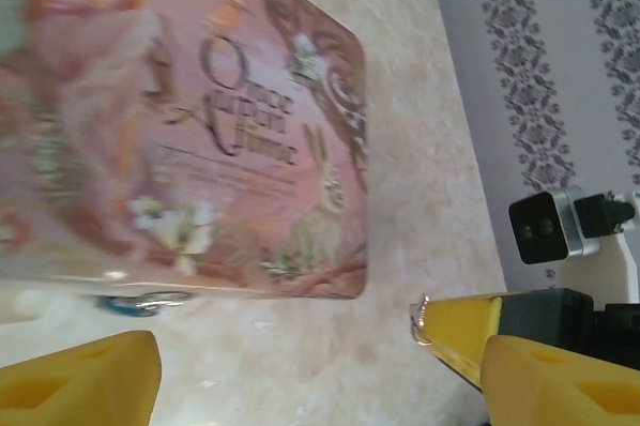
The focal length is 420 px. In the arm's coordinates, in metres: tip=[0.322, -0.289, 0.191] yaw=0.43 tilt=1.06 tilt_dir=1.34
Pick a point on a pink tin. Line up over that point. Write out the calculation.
Pink tin: at (197, 123)
Spot straight below the gripper: (60, 340)
Gap right in the image ≈ 0.013 m
Gap up in the image ≈ 0.094 m
Image right, in the arm's axes = (cos(yaw), sin(yaw)) = (cos(0.43), sin(0.43)) = (0.909, 0.417)
Image up, in the arm's axes = (-sin(yaw), cos(yaw)) = (-0.417, 0.909)
Move = gap right × image right + gap up × image up = 0.013 × (0.909, 0.417) + 0.094 × (-0.417, 0.909) = (-0.027, 0.091) m
Target = tip + move = (0.322, -0.289) + (-0.027, 0.091) = (0.295, -0.198) m
Length of the move = √((-0.027)² + 0.091²) = 0.095 m
Lined up already (within 0.02 m)? 0.095 ≥ 0.02, so no
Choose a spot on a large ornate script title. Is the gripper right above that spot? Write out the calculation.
Large ornate script title: at (244, 91)
Spot straight below the gripper: (60, 340)
Gap right in the image ≈ 0.035 m
Gap up in the image ≈ 0.120 m
Image right, in the arm's axes = (cos(yaw), sin(yaw)) = (cos(0.43), sin(0.43)) = (0.909, 0.417)
Image up, in the arm's axes = (-sin(yaw), cos(yaw)) = (-0.417, 0.909)
Move = gap right × image right + gap up × image up = 0.035 × (0.909, 0.417) + 0.120 × (-0.417, 0.909) = (-0.018, 0.124) m
Target = tip + move = (0.322, -0.289) + (-0.018, 0.124) = (0.304, -0.165) m
Length of the move = √((-0.018)² + 0.124²) = 0.125 m
Lined up (within 0.02 m)? 0.125 ≥ 0.02, so no
